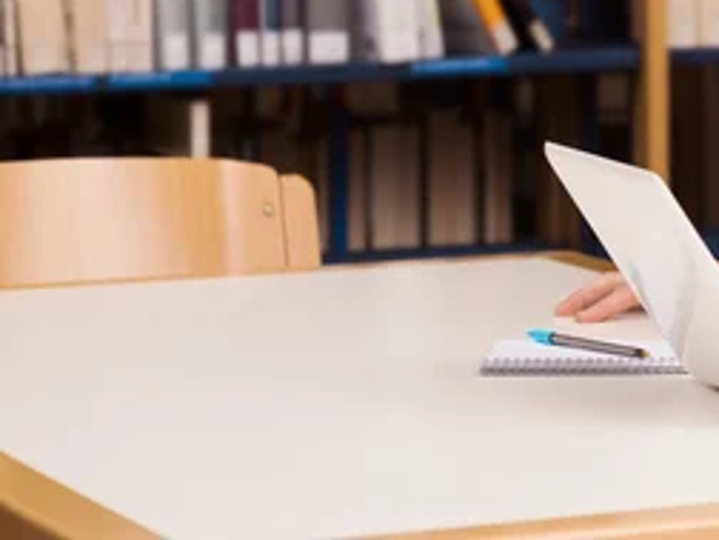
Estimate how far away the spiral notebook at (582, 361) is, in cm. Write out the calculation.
Edges: (483, 357), (676, 357)
True size across the line of sight ~ 16.8 cm
Size in pixels = 676 - 483 = 193 px
Focal length ~ 4660 px
Depth = focal length * true size / size in pixels = 4660 * 16.8 / 193 = 405.6 cm
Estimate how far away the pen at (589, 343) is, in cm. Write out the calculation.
Edges: (527, 334), (649, 352)
True size across the line of sight ~ 11.1 cm
Size in pixels = sqrt((649 - 527)**2 + (352 - 334)**2) = 123 px
Depth = focal length * true size / size in pixels = 4660 * 11.1 / 123 = 420.5 cm
